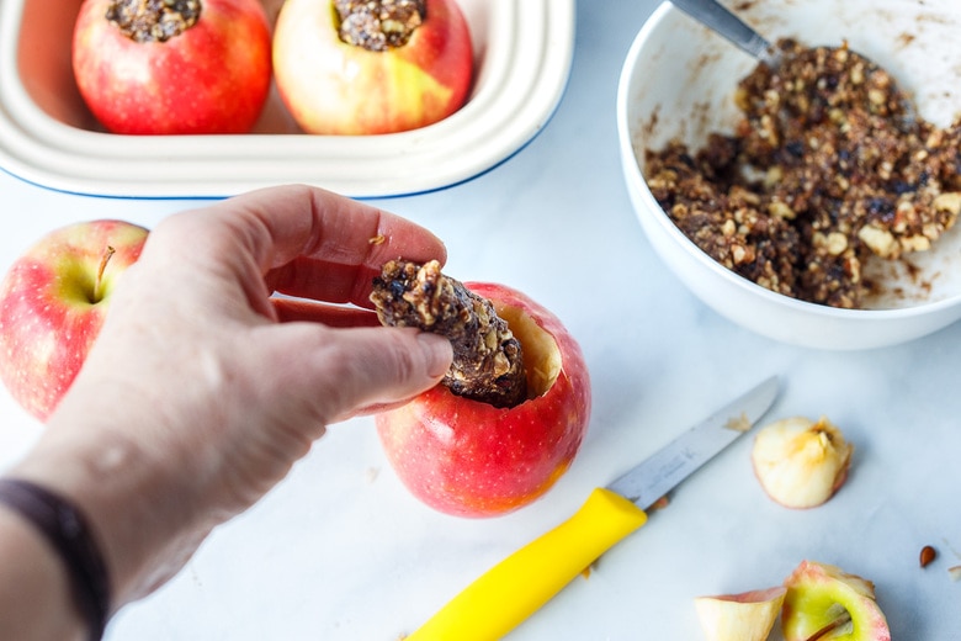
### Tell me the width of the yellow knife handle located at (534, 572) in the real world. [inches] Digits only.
0.8

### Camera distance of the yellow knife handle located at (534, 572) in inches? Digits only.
19.2

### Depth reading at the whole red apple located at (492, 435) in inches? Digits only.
17.7

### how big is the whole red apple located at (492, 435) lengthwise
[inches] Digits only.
2.9

